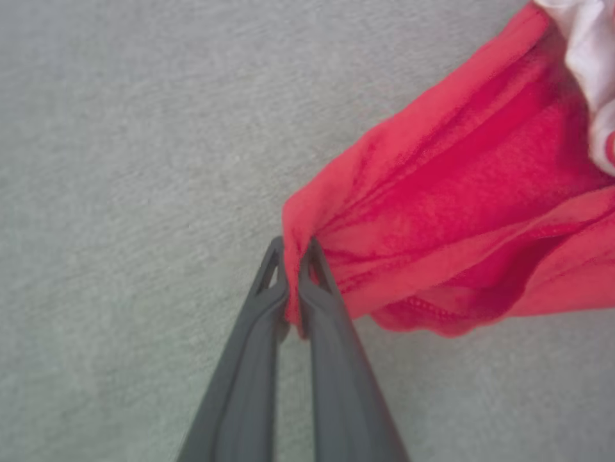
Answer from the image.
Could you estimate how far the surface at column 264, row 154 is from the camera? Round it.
Its depth is about 6 inches.
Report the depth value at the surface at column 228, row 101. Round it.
About 6 inches.
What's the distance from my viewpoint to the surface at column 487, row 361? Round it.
Its depth is about 5 inches.
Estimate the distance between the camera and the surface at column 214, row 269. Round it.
The camera is 5 inches from the surface at column 214, row 269.
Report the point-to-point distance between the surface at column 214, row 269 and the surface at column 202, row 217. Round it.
Approximately 1 inch.
